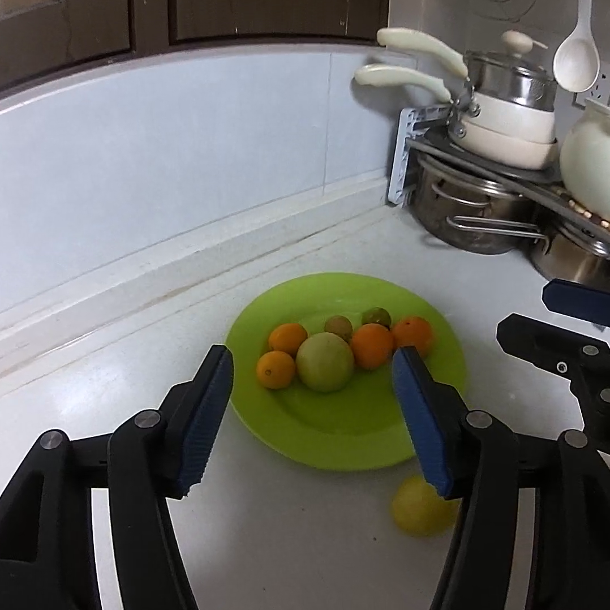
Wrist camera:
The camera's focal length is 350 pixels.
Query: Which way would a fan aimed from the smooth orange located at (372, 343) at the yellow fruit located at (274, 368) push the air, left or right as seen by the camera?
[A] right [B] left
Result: [B]
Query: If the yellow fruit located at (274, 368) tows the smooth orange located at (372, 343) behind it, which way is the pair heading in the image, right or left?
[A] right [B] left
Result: [B]
